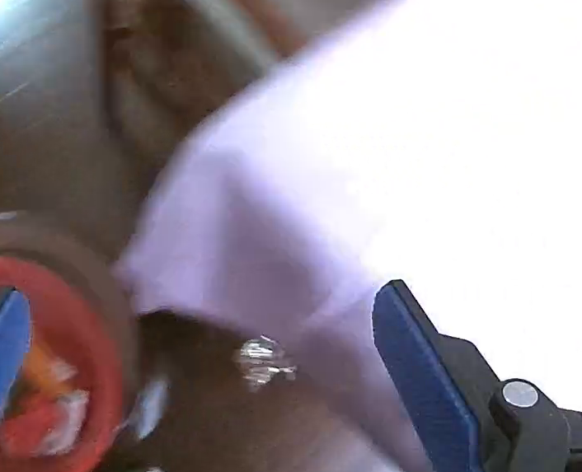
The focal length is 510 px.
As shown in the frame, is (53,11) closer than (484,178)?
No

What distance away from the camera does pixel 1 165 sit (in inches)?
37.05

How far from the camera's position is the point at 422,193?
26.0cm

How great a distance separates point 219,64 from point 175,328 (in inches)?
20.26

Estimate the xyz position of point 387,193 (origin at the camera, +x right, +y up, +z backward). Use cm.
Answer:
(4.8, 2.0, -25.1)

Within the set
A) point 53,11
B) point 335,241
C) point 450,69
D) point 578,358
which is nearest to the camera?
point 335,241

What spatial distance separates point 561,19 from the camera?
0.365m

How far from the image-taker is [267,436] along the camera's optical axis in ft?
2.998

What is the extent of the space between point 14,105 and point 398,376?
3.762ft

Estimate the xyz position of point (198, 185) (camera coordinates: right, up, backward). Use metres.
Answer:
(-0.044, 0.024, -0.238)

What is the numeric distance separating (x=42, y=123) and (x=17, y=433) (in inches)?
31.66

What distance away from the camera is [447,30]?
0.310 m

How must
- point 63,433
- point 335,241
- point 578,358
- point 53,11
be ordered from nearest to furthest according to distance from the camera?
point 335,241, point 578,358, point 63,433, point 53,11

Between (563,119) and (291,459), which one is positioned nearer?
(563,119)

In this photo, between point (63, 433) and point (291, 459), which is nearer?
point (63, 433)

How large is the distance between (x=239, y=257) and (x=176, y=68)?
0.475 meters

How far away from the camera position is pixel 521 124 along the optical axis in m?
0.307

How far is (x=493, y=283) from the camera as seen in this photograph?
258 mm

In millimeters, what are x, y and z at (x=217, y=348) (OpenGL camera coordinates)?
(-134, -217, -942)

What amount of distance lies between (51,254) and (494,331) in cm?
49.0

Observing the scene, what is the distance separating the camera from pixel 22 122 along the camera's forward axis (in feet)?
3.239

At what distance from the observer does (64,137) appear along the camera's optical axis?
1002mm

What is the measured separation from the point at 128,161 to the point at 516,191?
0.884 meters
